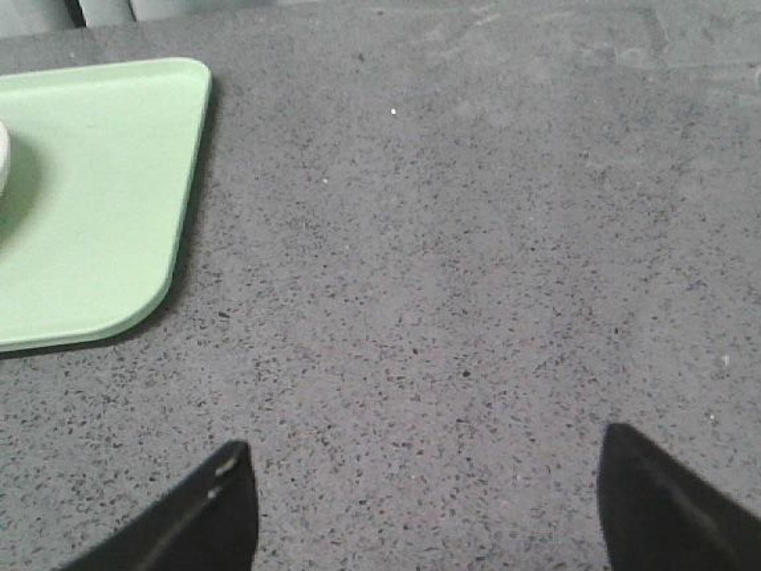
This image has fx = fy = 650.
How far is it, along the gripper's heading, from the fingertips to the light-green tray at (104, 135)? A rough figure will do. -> 35 cm
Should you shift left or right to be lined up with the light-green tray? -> Left
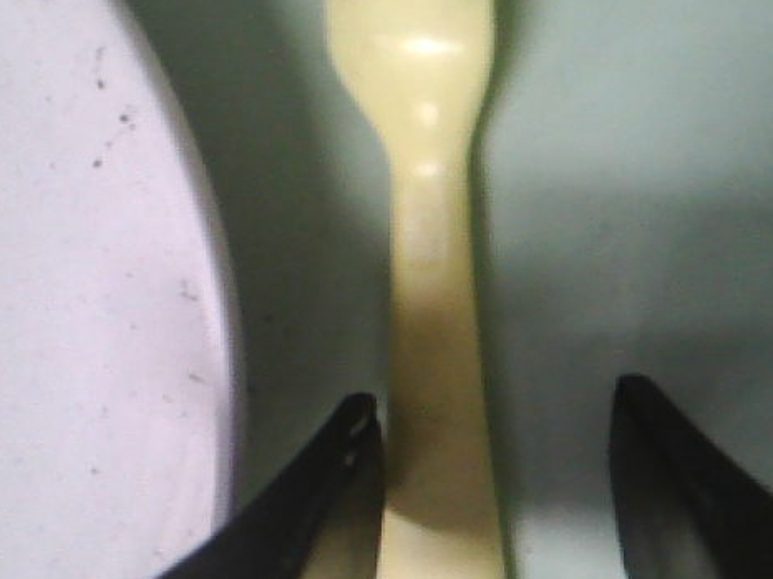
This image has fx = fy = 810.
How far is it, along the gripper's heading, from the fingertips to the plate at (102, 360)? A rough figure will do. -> 2 cm
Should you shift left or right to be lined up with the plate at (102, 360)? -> Left
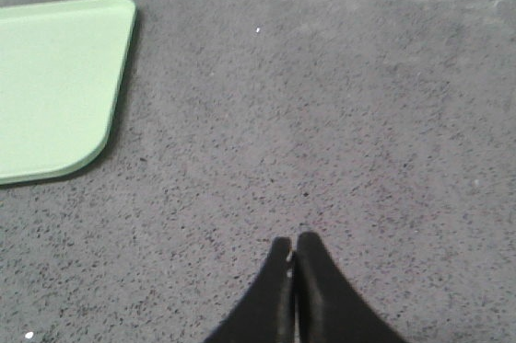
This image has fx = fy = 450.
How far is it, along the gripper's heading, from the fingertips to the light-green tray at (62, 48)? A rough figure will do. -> 35 cm
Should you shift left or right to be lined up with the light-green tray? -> Left
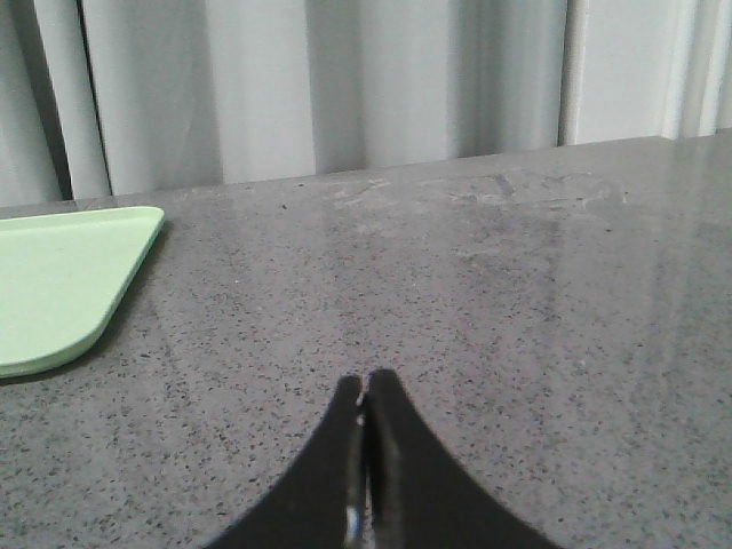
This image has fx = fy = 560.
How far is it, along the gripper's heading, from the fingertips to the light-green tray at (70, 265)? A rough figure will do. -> 31 cm
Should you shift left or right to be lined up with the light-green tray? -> Left
